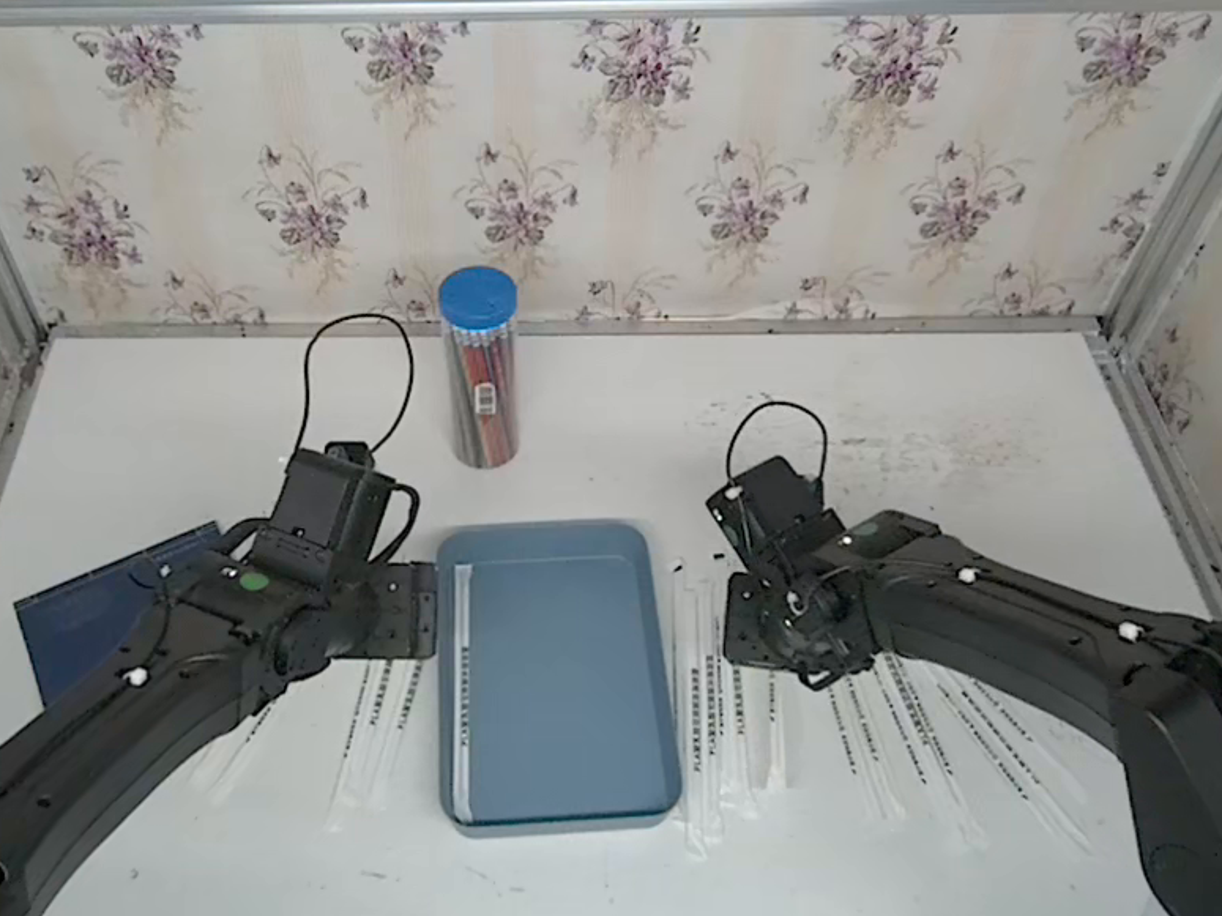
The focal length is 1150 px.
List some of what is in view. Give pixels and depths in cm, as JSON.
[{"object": "pencil tube with blue lid", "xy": [480, 305], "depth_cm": 98.3}]
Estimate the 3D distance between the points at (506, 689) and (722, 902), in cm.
23.5
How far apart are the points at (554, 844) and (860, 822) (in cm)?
23.9
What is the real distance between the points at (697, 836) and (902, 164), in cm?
67.5
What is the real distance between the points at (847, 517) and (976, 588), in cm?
48.1
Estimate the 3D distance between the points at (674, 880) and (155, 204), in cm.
79.6
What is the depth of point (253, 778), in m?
0.915
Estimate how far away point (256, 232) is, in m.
1.176
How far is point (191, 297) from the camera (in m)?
1.242
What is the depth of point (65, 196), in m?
1.142
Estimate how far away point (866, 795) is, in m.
0.904
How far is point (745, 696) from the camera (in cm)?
95.8
